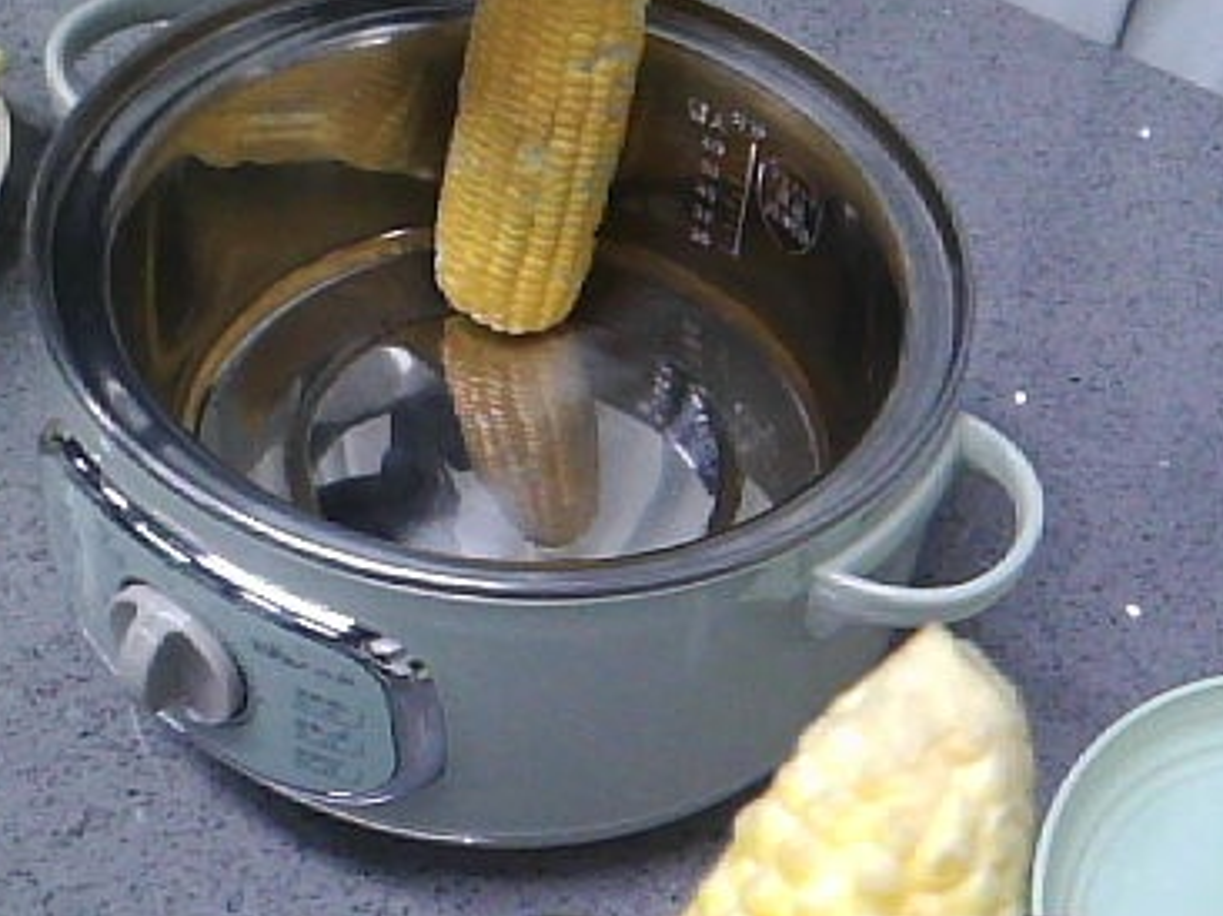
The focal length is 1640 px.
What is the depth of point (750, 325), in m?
0.527
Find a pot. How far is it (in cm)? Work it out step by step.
Position in the image: (456, 633)
Edges: (51, 428), (961, 369)
Size in pixels = sqrt((961 - 51)^2 + (428 - 369)^2) = 912 px
Real size: about 22.3 cm
Distance from the camera = focal length * real size / size in pixels = 1640 * 22.3 / 912 = 40.1 cm
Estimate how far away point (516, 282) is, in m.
0.500
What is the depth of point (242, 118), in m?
0.467
